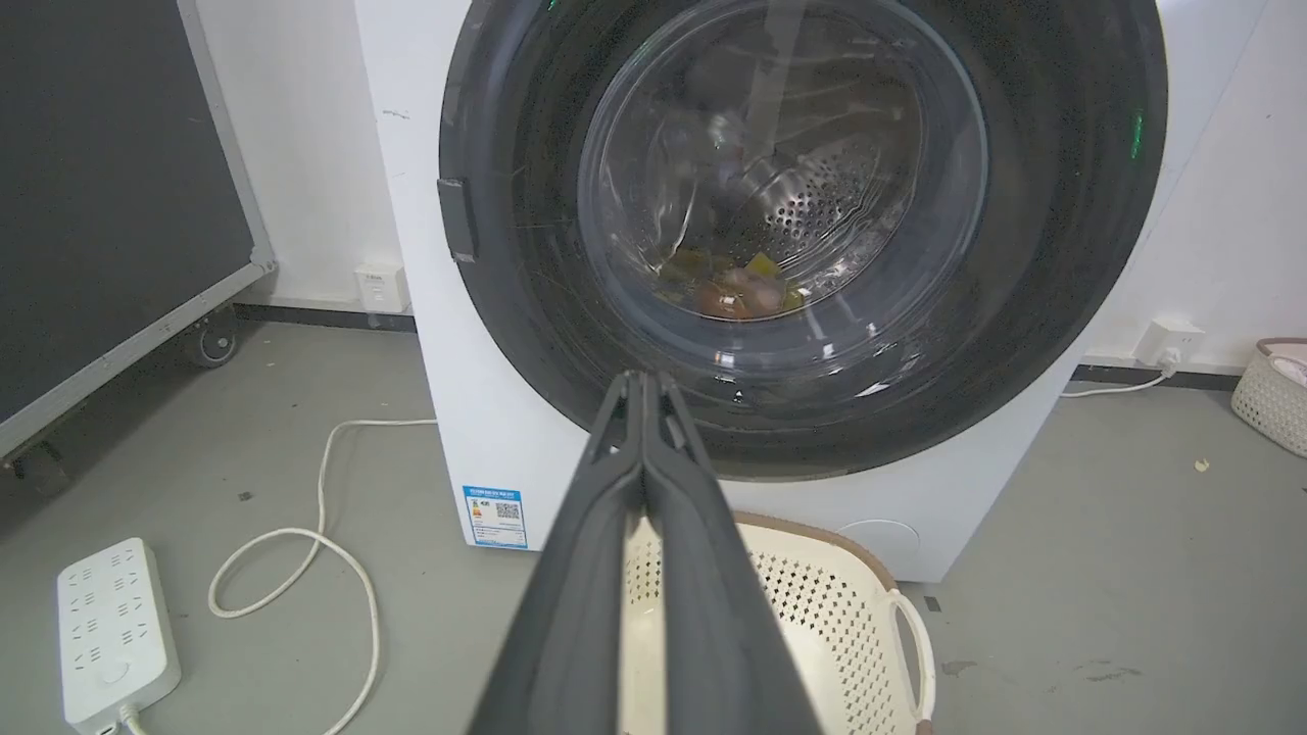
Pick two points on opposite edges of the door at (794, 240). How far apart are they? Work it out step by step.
Actual span: about 49.0 cm
Edges: (450, 240), (1134, 240)
Span in the image = 1134 - 450 = 684 px
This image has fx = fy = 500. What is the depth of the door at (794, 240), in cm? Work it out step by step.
Depth = focal length * actual span / span in the image = 500 * 49.0 / 684 = 35.8 cm
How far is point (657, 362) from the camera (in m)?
0.461
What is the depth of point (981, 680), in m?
0.564
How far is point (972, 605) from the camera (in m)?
0.640
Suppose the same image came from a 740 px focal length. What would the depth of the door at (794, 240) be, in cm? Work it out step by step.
Depth = focal length * actual span / span in the image = 740 * 49.0 / 684 = 53.0 cm
